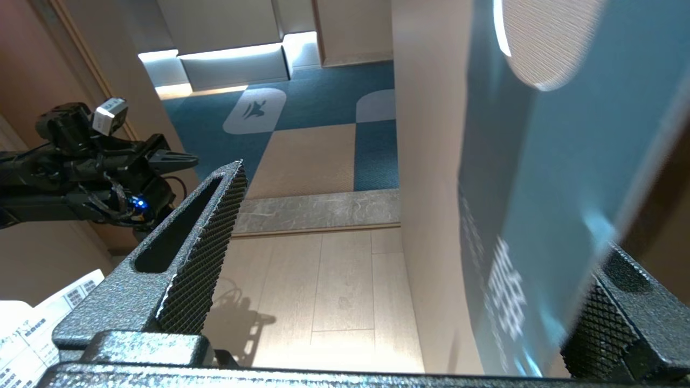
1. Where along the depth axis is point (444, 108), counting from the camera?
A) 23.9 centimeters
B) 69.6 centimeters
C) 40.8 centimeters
C)
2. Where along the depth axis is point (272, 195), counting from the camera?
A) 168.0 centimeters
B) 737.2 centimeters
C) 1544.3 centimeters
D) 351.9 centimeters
A)
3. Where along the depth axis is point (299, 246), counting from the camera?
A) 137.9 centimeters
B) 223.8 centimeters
A)
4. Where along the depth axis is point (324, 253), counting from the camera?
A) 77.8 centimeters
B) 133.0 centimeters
B)
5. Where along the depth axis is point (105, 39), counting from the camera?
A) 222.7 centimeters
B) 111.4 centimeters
B)
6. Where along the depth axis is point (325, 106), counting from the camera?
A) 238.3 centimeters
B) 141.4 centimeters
A)
